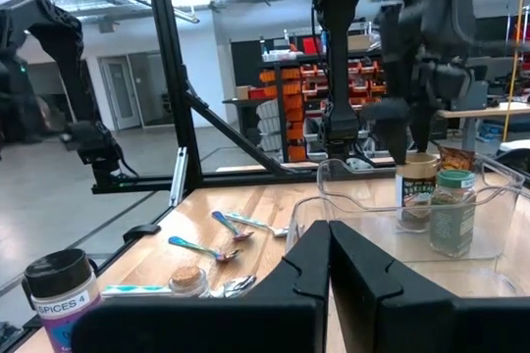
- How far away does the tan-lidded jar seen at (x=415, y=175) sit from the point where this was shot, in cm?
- That's 45.6 cm.
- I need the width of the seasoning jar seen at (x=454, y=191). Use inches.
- 2.0 in wide.
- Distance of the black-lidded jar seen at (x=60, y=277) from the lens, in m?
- 0.266 m from the camera.
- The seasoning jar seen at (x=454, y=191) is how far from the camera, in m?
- I'd say 0.388 m.
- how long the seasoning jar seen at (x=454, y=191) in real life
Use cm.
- Around 11.1 cm, longest side.
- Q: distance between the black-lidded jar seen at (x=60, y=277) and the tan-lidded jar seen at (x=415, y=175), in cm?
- 42.7 cm
